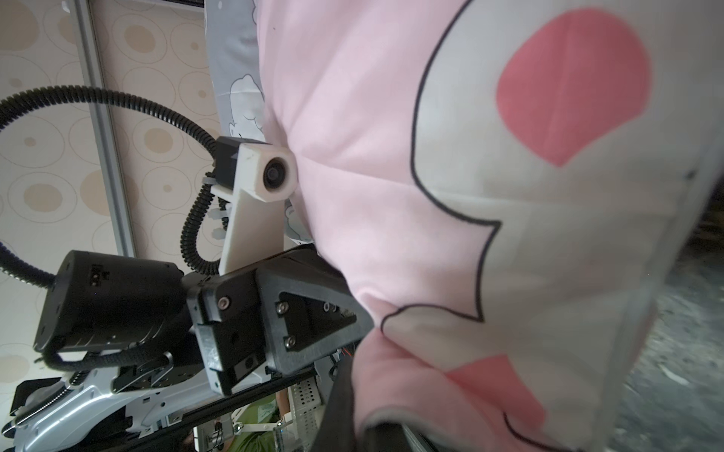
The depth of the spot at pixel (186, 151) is 66.5 centimetres.
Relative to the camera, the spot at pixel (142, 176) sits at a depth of 62.6 centimetres.
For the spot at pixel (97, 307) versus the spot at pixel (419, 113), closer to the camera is the spot at pixel (419, 113).
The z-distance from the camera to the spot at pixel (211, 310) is 14.9 centimetres.
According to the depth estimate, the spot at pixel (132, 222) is 62.0 centimetres from the camera.
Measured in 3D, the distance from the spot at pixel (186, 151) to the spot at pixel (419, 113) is 77.2 centimetres.
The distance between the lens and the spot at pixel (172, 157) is 65.2 centimetres.
